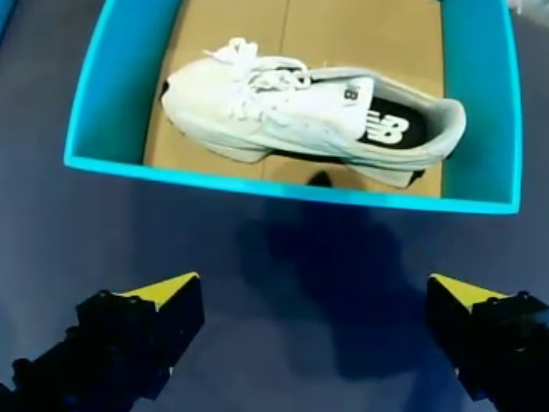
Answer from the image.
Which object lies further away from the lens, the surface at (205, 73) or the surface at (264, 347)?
surface at (264, 347)
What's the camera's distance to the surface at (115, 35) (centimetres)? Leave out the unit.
22.8
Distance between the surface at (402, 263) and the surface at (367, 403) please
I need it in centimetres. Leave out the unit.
20.4
